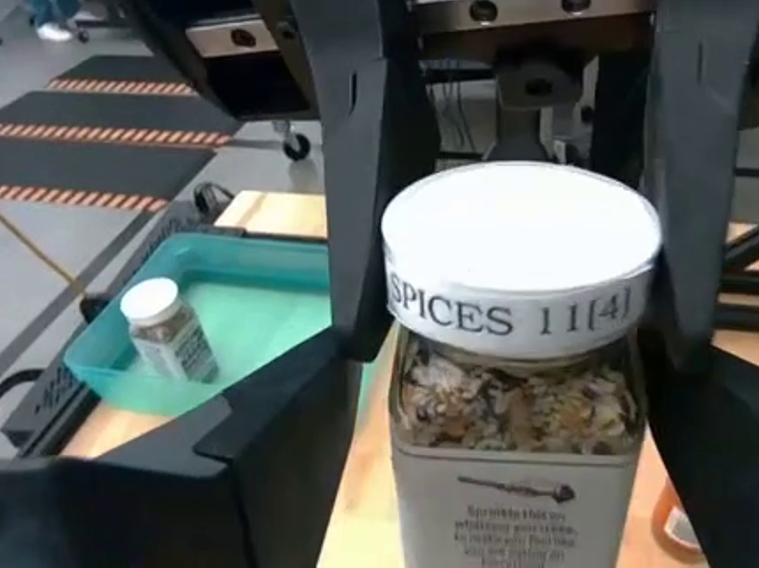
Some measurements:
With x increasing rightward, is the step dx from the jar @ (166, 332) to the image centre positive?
yes
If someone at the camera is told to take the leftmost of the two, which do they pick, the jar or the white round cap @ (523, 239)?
the jar
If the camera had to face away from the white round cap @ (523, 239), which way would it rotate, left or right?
left
